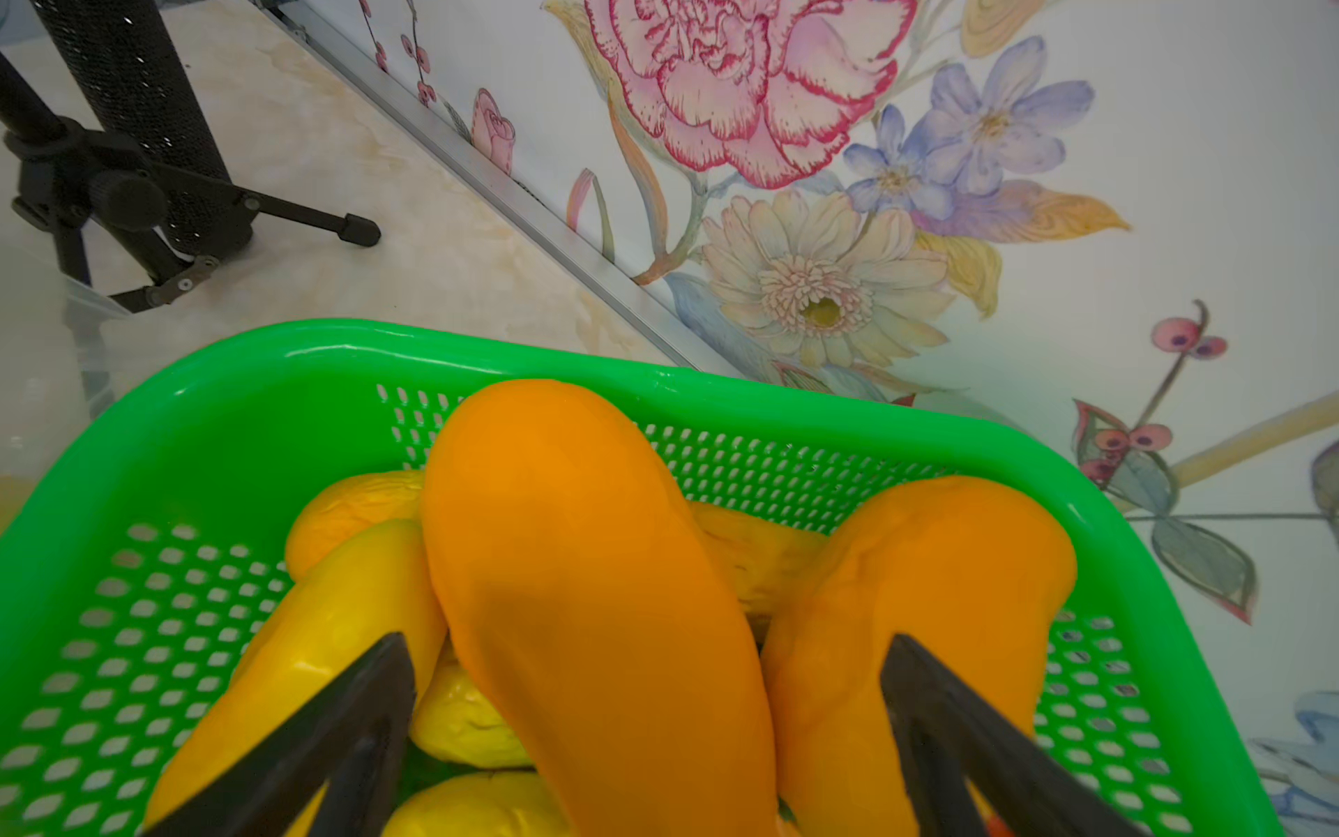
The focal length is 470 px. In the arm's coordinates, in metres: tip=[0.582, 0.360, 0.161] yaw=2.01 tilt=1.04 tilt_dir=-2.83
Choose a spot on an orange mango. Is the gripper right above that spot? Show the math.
Orange mango: at (579, 579)
Where the gripper would land: (633, 678)
Error right in the image ≈ -0.016 m
Error up in the image ≈ 0.021 m
Image right, in the arm's axes = (cos(yaw), sin(yaw)) = (cos(2.01), sin(2.01)) = (-0.425, 0.905)
Image up, in the arm's axes = (-sin(yaw), cos(yaw)) = (-0.905, -0.425)
Move = error right × image right + error up × image up = -0.016 × (-0.425, 0.905) + 0.021 × (-0.905, -0.425) = (-0.012, -0.023) m
Target = tip + move = (0.582, 0.360) + (-0.012, -0.023) = (0.570, 0.337) m
Length of the move = √((-0.012)² + (-0.023)²) = 0.026 m
Lined up (within 0.02 m)? 0.026 ≥ 0.02, so no
